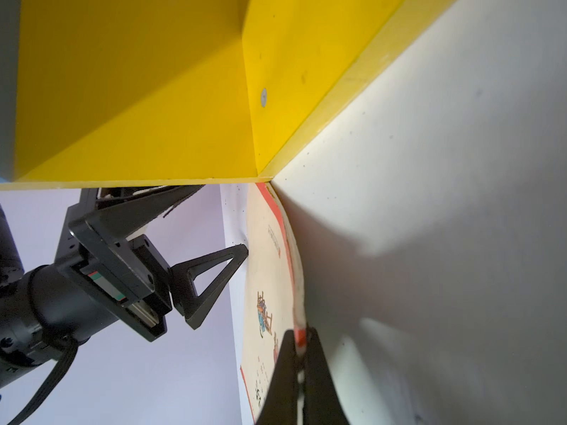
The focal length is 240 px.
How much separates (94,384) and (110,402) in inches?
1.36

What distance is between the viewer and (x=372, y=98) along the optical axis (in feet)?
0.23

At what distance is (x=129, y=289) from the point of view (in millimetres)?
185

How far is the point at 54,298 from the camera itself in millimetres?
182

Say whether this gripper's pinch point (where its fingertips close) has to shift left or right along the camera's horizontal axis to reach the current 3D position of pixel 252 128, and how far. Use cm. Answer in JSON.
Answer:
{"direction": "left", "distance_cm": 2.7}

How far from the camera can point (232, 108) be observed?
0.17 m

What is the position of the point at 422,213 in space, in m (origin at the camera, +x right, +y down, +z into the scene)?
(0.036, 0.000, 0.060)

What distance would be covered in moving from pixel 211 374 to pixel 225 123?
0.41 meters

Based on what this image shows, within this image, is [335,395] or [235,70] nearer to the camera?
[335,395]

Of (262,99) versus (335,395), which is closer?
(335,395)

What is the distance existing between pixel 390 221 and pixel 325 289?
0.177 ft

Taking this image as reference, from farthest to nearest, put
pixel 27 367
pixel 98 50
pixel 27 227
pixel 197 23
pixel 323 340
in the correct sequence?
1. pixel 27 227
2. pixel 27 367
3. pixel 197 23
4. pixel 98 50
5. pixel 323 340

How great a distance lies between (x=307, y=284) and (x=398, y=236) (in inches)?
2.79

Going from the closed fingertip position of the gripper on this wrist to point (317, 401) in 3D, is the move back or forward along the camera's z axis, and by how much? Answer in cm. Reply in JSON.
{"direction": "back", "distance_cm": 3.4}

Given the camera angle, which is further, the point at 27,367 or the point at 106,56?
the point at 27,367

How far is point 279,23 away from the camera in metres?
0.11

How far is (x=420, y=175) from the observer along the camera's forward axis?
59 millimetres

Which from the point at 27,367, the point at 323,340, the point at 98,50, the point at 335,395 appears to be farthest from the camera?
the point at 27,367

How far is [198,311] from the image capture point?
23.2 cm

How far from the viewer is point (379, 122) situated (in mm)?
69

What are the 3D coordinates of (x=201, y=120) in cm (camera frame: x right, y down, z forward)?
(-5.3, -5.5, 15.6)

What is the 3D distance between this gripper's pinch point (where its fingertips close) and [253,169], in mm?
105

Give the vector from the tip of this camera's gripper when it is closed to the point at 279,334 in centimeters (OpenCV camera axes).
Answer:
(-0.9, 2.6, 6.2)

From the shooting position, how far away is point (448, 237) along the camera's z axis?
0.179ft

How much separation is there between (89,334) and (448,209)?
26.0 cm

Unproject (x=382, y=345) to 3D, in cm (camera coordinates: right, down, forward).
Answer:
(3.4, 4.2, 7.9)

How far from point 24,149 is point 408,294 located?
0.18 meters
